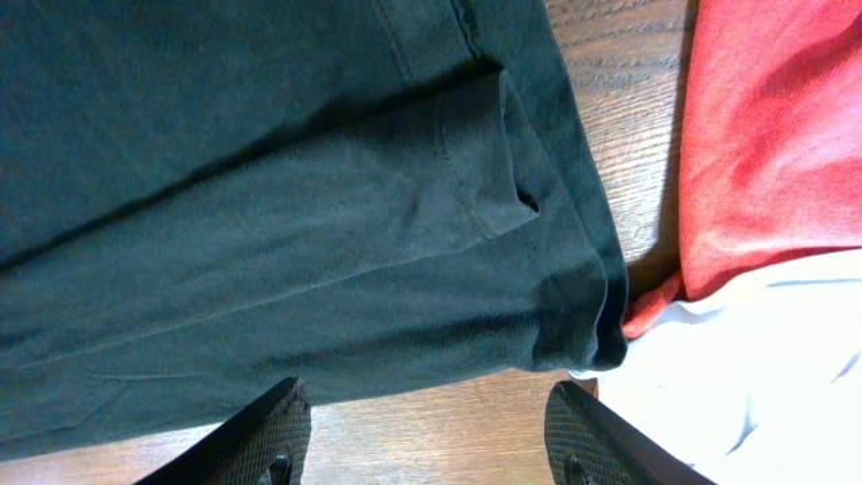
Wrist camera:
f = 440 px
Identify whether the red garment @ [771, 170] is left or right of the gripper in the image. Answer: Right for the red garment @ [771, 170].
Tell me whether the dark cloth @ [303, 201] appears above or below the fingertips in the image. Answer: The dark cloth @ [303, 201] appears above the fingertips in the image.
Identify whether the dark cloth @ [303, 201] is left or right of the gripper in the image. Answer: Left for the dark cloth @ [303, 201].
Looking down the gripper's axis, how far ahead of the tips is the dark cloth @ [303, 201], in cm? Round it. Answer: Still 10 cm.
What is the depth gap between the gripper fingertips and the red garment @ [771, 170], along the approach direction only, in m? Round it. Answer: 0.06 m from the fingertips.
